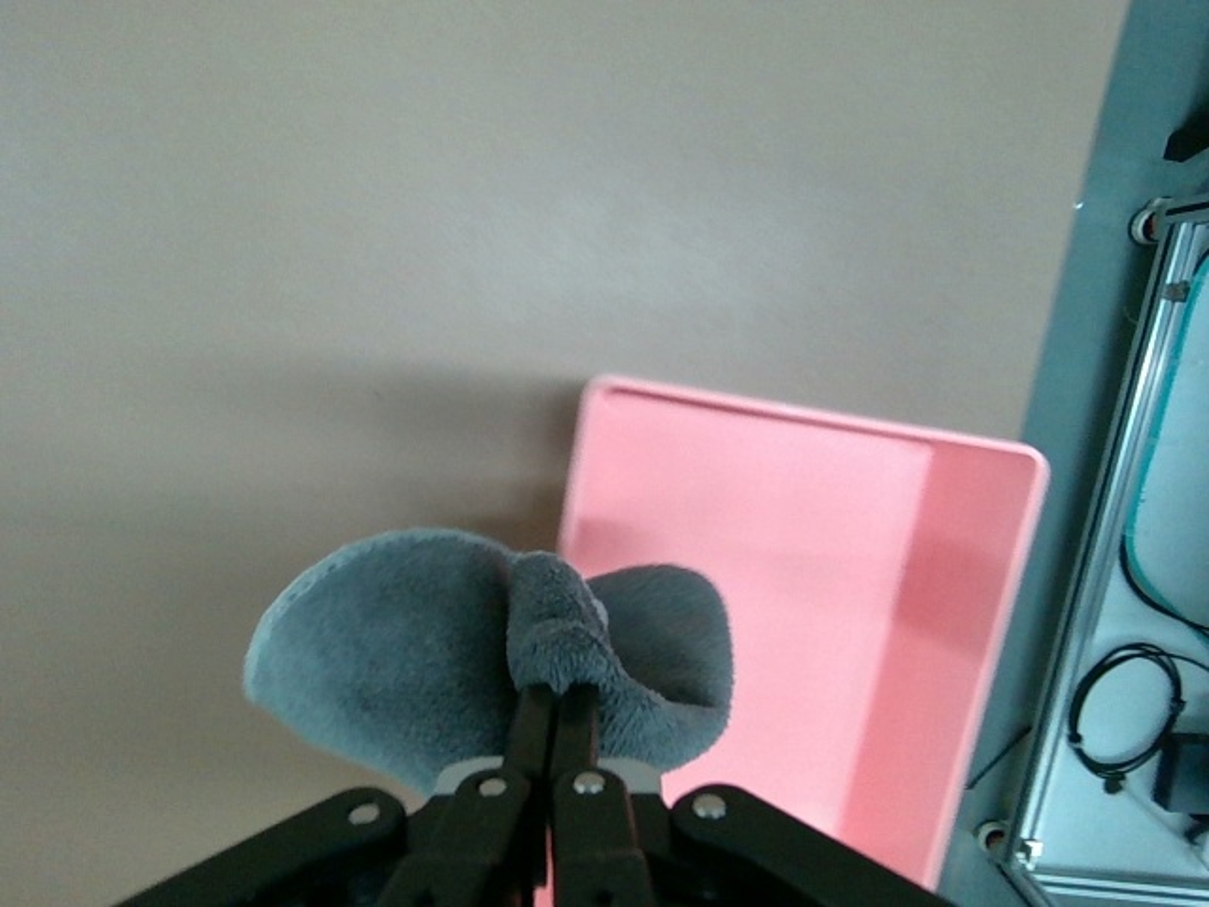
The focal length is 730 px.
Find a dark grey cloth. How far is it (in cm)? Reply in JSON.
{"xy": [414, 662], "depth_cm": 17.4}
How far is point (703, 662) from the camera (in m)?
0.201
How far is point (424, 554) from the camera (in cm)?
18.8
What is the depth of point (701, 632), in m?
0.208
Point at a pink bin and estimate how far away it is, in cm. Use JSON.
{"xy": [813, 567], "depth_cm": 48.0}
